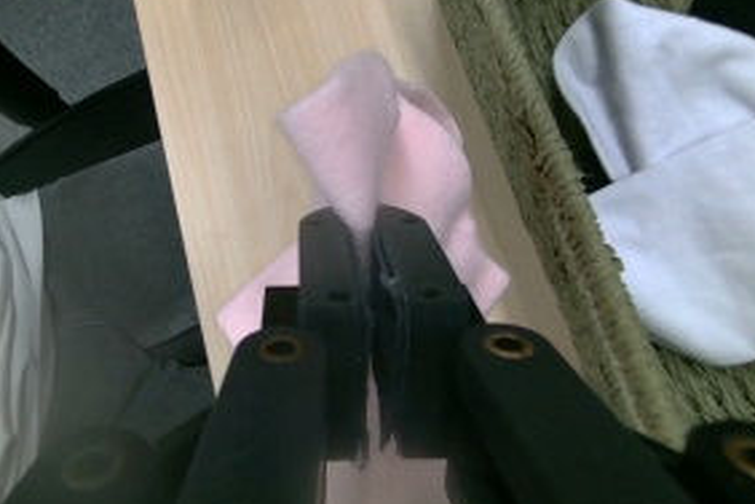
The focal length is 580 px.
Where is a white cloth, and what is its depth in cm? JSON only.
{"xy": [734, 210], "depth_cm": 22.0}
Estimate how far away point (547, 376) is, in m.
0.065
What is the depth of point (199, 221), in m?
0.335
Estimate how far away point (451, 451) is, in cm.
7.9
